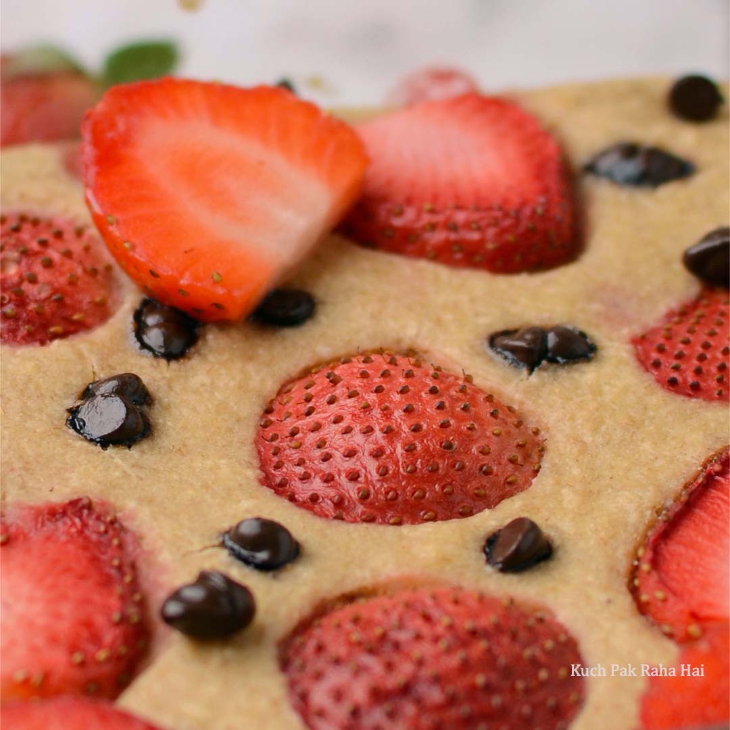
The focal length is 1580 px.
Q: In this image, is the strawberry slice at <213, 188> narrower than 1.3cm? Write 1 for yes and 0 for no.
A: 0
